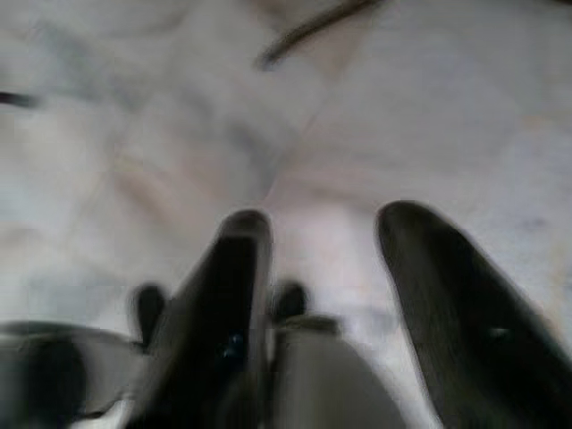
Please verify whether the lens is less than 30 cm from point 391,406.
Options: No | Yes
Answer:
Yes
